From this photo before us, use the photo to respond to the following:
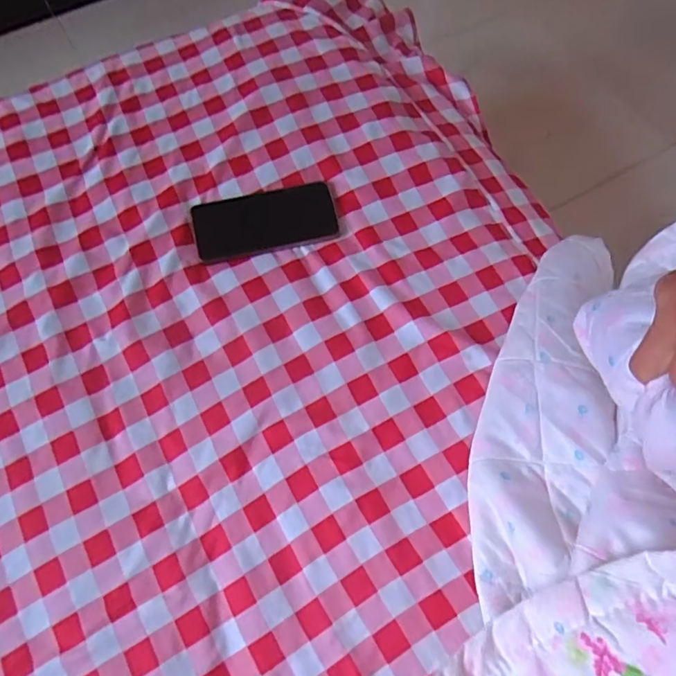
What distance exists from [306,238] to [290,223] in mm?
27

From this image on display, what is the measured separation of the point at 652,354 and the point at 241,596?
394 millimetres

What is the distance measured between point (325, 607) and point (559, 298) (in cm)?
37.4

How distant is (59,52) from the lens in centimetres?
144.7

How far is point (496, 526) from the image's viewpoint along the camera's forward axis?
0.469 meters

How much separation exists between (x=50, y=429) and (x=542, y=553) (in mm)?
474

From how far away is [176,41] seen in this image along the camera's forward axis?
713mm

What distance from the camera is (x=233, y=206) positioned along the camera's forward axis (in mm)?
610

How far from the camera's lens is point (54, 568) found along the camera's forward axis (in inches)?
18.97

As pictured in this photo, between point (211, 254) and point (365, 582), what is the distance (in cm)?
37.7

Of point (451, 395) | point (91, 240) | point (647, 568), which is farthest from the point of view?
point (91, 240)

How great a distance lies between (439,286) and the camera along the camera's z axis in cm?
58.0

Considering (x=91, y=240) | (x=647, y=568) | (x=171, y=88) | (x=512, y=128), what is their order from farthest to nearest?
(x=512, y=128) > (x=171, y=88) > (x=91, y=240) > (x=647, y=568)

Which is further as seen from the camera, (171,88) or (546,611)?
(171,88)

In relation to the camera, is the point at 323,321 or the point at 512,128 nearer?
the point at 323,321

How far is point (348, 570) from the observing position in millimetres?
480

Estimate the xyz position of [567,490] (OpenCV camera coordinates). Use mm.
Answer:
(202, 135, 460)

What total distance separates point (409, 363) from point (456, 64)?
1.172 meters

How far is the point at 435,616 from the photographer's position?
46.6cm

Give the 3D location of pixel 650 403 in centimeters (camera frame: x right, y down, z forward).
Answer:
(18.1, 3.8, 30.2)

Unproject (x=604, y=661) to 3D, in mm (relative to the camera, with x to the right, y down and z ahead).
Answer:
(177, 215, 346)

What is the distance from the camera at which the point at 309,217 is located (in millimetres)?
604

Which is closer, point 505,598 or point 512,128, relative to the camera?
point 505,598
